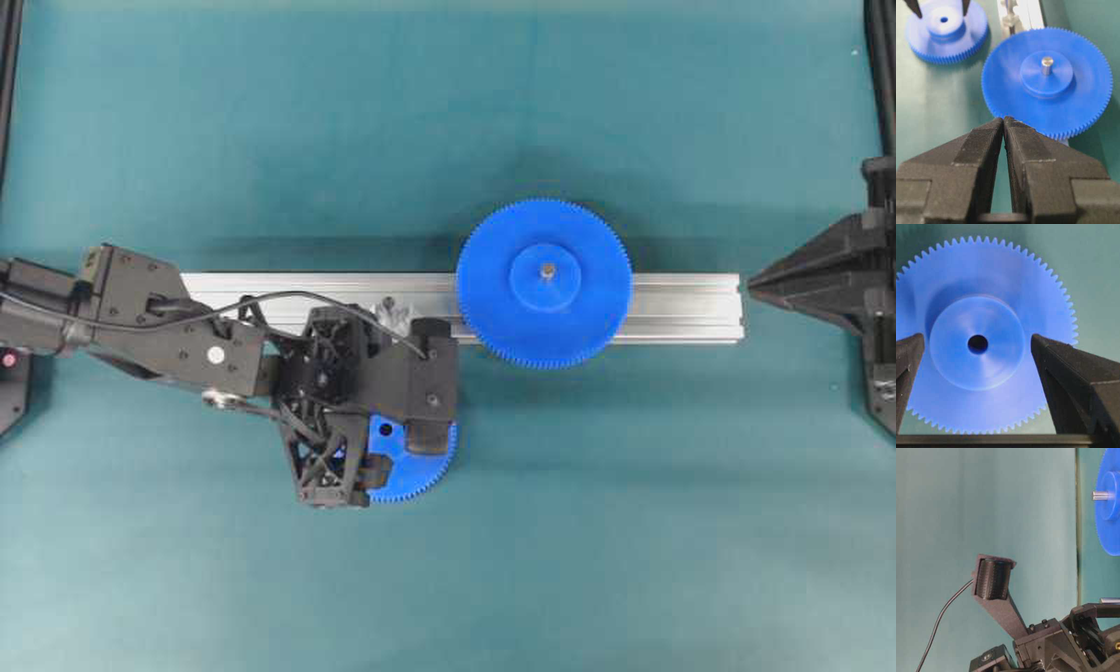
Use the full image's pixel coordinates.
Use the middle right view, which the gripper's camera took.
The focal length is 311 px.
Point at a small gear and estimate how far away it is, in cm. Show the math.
Pixel: (976, 335)
Edges: (936, 245), (1021, 421)
Apparent size = sqrt((1021 - 936)^2 + (421 - 245)^2) = 195 px
True size ≈ 11.7 cm
Distance = focal length * true size / apparent size = 311 * 11.7 / 195 = 18.7 cm
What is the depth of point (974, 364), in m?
0.18
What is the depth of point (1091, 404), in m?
0.10
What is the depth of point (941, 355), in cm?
17.6
